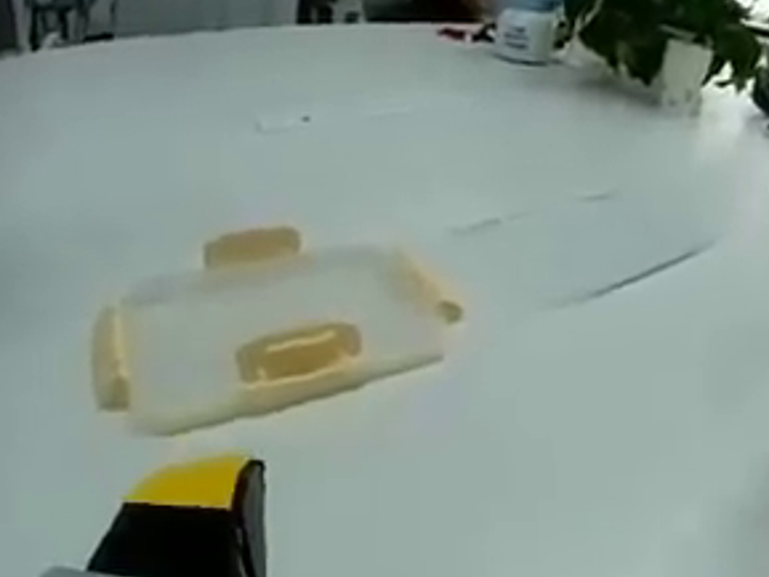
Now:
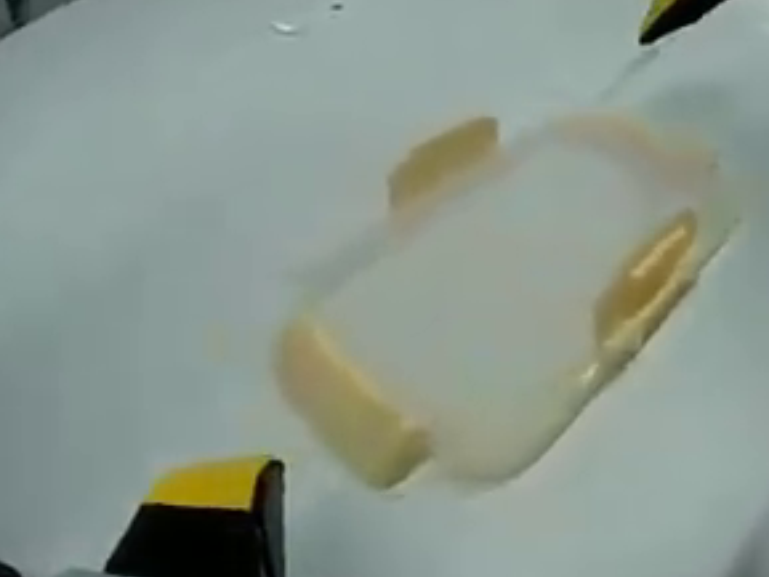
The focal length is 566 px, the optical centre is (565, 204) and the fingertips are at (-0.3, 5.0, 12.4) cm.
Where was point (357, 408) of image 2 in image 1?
[108, 357]
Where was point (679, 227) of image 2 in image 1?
[330, 331]
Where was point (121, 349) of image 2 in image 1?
[29, 289]
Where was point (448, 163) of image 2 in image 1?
[260, 252]
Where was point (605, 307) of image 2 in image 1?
[245, 358]
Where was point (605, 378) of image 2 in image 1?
[252, 411]
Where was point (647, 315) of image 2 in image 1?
[292, 384]
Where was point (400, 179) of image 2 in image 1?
[213, 250]
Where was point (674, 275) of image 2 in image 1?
[329, 368]
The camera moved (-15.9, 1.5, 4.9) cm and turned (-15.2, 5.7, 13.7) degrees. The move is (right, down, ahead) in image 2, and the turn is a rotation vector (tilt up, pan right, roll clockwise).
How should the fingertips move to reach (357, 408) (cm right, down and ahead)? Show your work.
Same point in image 1: (108, 357)
Lens distortion: too large to triangulate
Depth ≈ 15.0 cm
Right of the camera ≈ -6.1 cm
Down from the camera ≈ 6.0 cm
Offset = (right, down, depth) − fingertips = (-6.1, 6.0, 15.0) − (-0.3, 5.0, 12.4) = (-5.8, 1.0, 2.6) cm
Is that point where the fingertips would close? no
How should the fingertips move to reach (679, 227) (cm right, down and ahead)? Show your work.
Same point in image 1: (330, 331)
Lens distortion: significant, but it mostly cancels in the depth
With the camera's turn undone = (330, 331) rotated by (15.2, -5.7, -13.7) degrees = (291, 241)
Parallax in x = 291 − 679 = -388 px
Pixels from centre = 291 − 565 = -274 px
Depth = (focal length × move right − pixels from centre × move ahead) / parallax = (566 × (-15.9) − (-274) × 4.9) / (-388) = (-8999.4 − (-1342.6)) / (-388) = -7656.8 / (-388) = 19.7 cm
Right of the camera = (x − centre x) × depth / focal length = (679 − 565) × 19.7 / 566 = 4.0 cm
Down from the camera = (y − centre y) × depth / focal length = (227 − 204) × 19.7 / 566 = 0.8 cm
Offset = (right, down, depth) − fingertips = (4.0, 0.8, 19.7) − (-0.3, 5.0, 12.4) = (4.3, -4.2, 7.3) cm
Is that point where the fingertips would close? no
